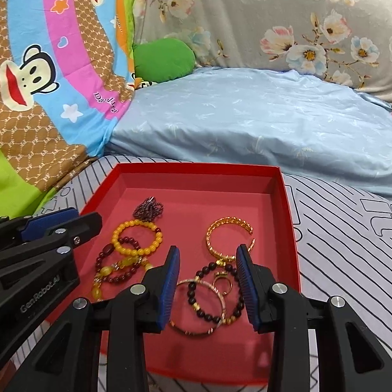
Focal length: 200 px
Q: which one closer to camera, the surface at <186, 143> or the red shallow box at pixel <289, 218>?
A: The red shallow box at pixel <289, 218>, I think.
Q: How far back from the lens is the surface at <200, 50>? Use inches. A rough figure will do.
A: The surface at <200, 50> sits about 35 inches away.
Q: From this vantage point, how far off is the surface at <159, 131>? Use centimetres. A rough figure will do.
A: Maybe 41 centimetres.
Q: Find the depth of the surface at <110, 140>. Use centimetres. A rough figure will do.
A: It's roughly 46 centimetres from the lens.
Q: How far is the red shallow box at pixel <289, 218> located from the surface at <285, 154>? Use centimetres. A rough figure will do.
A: About 20 centimetres.
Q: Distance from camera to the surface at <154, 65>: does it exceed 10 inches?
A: Yes.
